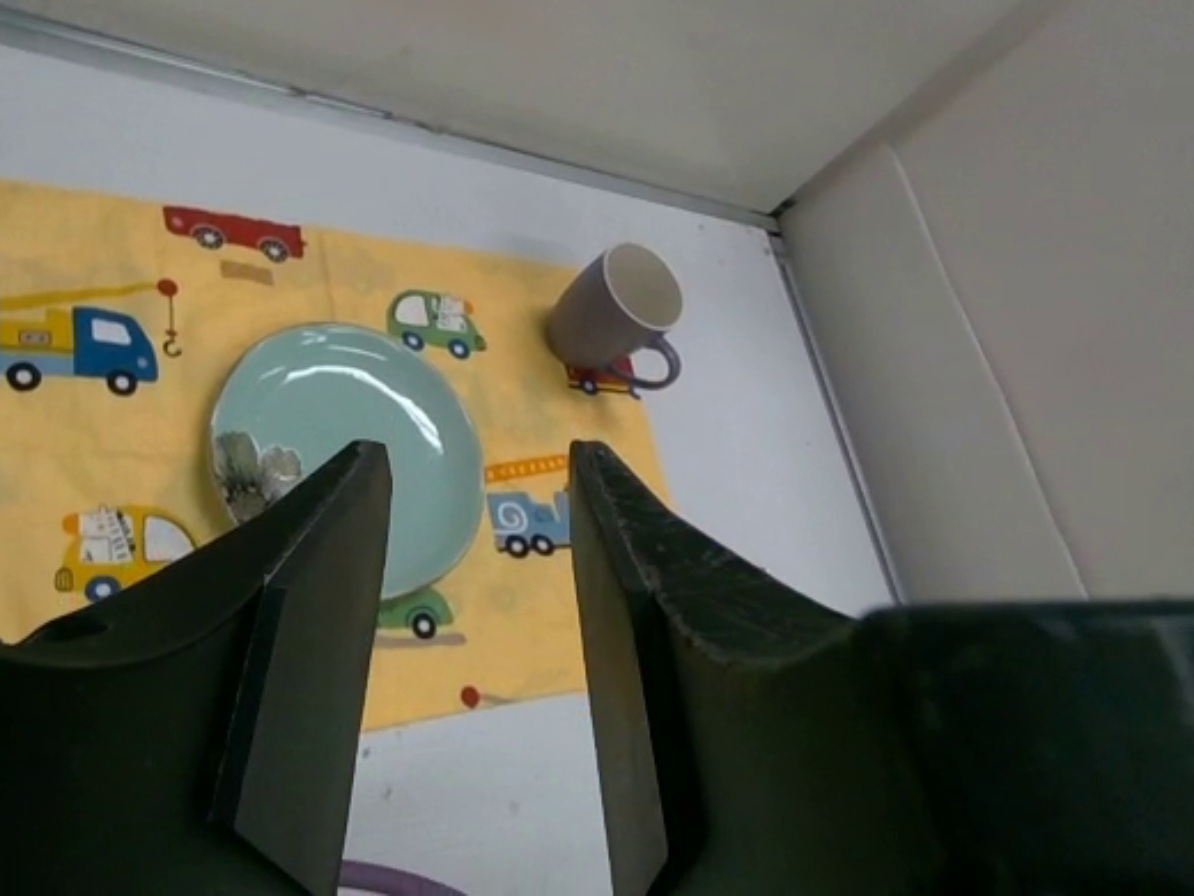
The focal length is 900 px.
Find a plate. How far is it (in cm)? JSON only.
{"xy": [315, 389], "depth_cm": 62.8}
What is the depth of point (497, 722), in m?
0.596
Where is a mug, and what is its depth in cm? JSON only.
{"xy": [618, 309], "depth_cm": 69.6}
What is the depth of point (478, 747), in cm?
58.1
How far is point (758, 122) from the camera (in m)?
0.939
